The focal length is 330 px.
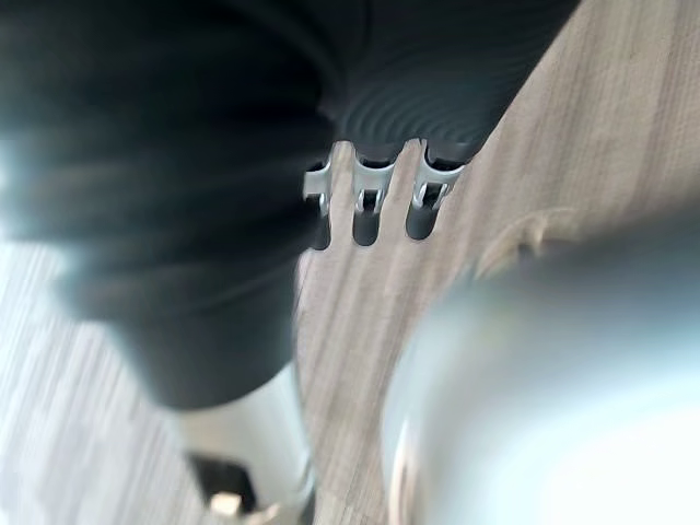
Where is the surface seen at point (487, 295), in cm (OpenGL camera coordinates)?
(9.4, -1.3, -21.6)

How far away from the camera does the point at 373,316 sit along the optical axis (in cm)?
63.1

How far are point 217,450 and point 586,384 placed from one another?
20.4 cm

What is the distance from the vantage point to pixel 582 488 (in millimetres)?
182

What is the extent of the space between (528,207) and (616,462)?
0.448 metres

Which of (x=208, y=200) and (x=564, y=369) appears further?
(x=564, y=369)

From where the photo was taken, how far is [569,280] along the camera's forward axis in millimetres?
202

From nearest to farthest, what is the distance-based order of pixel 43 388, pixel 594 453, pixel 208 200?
pixel 208 200 < pixel 594 453 < pixel 43 388

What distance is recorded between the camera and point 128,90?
35 millimetres

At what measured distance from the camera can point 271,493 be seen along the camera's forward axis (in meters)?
0.082

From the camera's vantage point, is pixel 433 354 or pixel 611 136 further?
pixel 611 136

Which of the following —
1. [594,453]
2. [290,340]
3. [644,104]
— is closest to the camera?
[290,340]

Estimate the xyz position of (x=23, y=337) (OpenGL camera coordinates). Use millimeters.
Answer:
(-1208, -234, -1250)

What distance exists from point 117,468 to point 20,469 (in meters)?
0.547

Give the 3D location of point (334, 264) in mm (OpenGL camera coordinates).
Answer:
(-16, 24, -694)

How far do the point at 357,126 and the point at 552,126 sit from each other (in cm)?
62.7

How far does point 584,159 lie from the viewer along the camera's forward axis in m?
0.519

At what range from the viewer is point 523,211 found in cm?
54.4

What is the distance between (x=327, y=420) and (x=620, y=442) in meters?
0.520

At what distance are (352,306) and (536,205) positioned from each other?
0.361 meters

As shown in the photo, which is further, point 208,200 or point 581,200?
point 581,200

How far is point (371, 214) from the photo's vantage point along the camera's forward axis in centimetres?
19.0

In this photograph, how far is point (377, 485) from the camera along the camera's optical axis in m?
0.565
